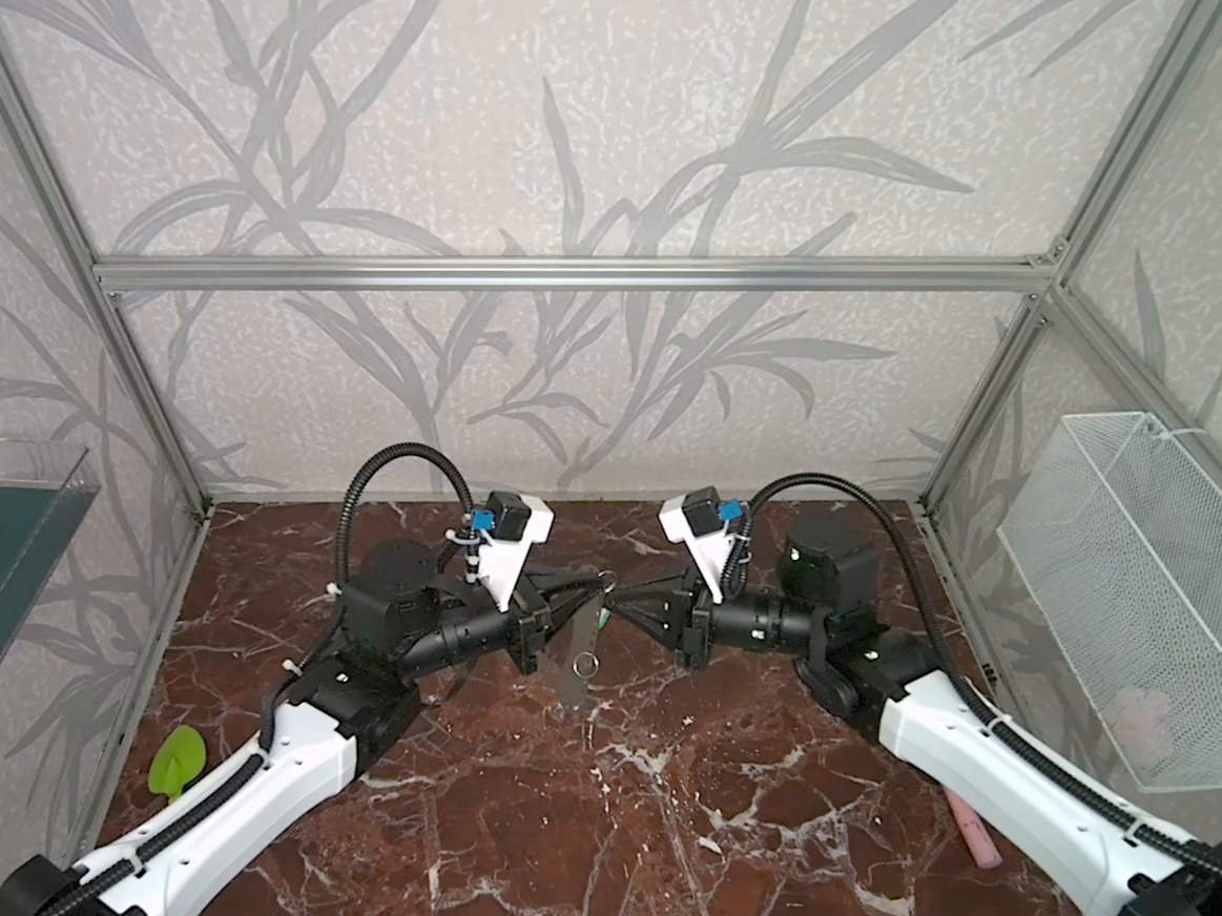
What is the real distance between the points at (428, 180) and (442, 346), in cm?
22.4
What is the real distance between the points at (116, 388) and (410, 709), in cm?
74.8
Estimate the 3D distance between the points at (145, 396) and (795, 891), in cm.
104.8
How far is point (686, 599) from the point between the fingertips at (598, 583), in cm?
8.2
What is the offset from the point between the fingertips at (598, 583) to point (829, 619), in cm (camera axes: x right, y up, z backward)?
17.2, -2.6, 9.6
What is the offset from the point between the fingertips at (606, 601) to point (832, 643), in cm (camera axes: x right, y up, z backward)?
16.9, -2.9, 10.5
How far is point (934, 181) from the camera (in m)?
0.901
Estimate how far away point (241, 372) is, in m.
1.096
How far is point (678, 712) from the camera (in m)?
1.004
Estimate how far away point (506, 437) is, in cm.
119.4
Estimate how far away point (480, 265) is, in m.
0.957
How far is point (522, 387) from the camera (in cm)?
112.3
